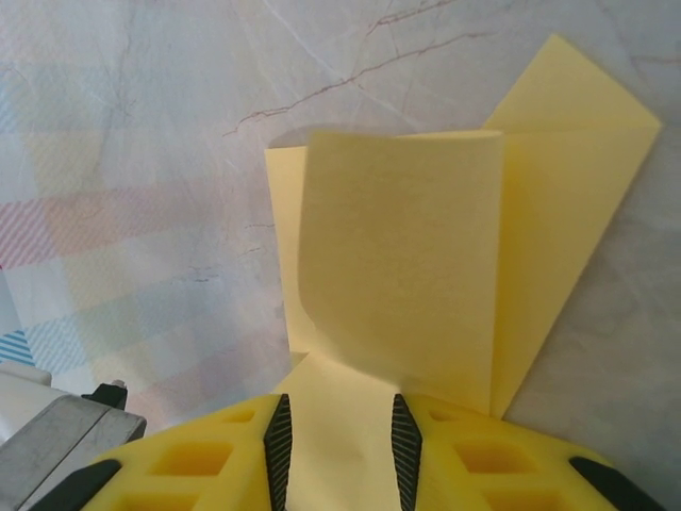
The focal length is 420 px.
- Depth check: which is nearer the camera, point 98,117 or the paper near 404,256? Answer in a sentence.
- Checking point 98,117 against the paper near 404,256, the one with less depth is the paper near 404,256.
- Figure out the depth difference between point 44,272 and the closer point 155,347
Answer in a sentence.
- The distance from the camera to point 44,272 exceeds that to point 155,347 by 142 millimetres.
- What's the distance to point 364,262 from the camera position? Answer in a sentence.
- Relative to the camera, point 364,262 sits at a depth of 86 millimetres.
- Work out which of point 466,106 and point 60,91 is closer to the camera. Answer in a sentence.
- Between point 466,106 and point 60,91, the lens is nearest to point 466,106.
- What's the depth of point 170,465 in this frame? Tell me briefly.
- Point 170,465 is at a depth of 66 millimetres.
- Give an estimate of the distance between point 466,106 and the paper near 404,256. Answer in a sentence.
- A string stretched from point 466,106 to the paper near 404,256 would measure 28 millimetres.
